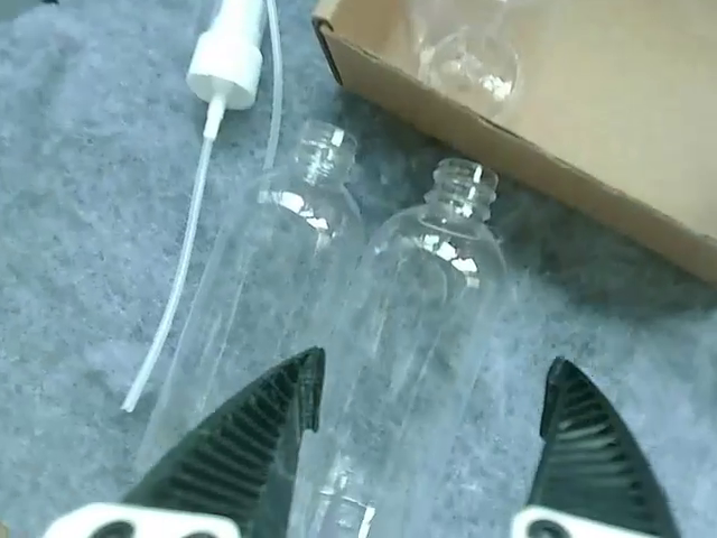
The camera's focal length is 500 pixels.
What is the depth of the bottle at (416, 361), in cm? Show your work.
True size ≈ 4.8 cm
Edge pixels: (334, 334), (475, 380)
Size in the image = sqrt((475 - 334)^2 + (380 - 334)^2) = 148 px
Depth = focal length * true size / size in the image = 500 * 4.8 / 148 = 16.2 cm
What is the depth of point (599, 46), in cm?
16.6
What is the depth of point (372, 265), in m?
0.17
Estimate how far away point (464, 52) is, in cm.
17.1
